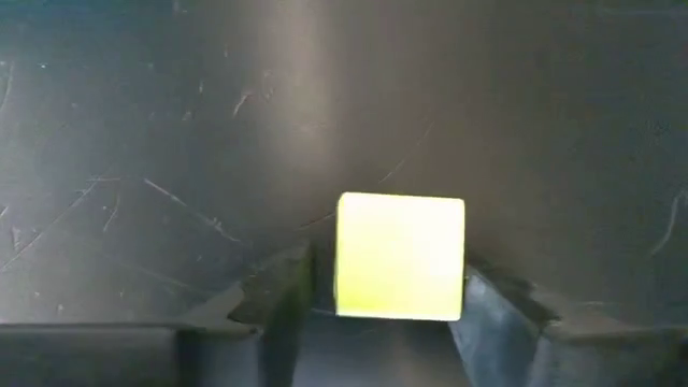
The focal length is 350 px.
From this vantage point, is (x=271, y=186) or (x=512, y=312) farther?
(x=271, y=186)

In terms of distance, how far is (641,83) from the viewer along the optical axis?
0.409 feet

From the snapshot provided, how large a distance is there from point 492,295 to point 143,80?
0.400 ft

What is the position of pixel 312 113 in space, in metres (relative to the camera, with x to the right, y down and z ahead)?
(-0.011, -0.028, 0.117)

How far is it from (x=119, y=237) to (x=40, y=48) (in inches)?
2.67

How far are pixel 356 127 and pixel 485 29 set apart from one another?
5.9cm

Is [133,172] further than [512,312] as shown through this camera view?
Yes

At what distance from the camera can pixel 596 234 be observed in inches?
4.69

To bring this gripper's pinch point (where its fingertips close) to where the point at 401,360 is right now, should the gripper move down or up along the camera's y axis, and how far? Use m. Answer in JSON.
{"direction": "down", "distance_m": 0.034}

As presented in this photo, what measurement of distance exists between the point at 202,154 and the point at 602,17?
0.150 m

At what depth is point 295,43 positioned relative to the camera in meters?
0.118

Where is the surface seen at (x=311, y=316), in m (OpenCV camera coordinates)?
(-0.011, 0.038, 0.111)

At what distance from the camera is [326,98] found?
11.7 centimetres

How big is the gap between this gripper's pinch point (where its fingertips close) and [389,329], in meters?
0.024

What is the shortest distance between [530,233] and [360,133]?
0.067 m

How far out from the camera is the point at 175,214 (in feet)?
0.367

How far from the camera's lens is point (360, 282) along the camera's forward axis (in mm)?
82

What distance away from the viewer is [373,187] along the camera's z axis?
0.380ft

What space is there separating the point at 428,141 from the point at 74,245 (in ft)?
0.391

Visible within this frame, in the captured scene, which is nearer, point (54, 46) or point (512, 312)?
point (512, 312)

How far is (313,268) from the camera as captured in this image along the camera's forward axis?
0.104 meters

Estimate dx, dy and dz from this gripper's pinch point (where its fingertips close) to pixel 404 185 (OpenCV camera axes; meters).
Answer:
(0.009, -0.023, 0.007)

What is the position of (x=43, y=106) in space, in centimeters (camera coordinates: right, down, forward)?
(-9.9, -2.9, 11.2)

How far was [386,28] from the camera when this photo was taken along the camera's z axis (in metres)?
0.121

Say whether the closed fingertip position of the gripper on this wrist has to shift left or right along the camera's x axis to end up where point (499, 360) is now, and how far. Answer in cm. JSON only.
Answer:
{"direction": "right", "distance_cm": 2.2}
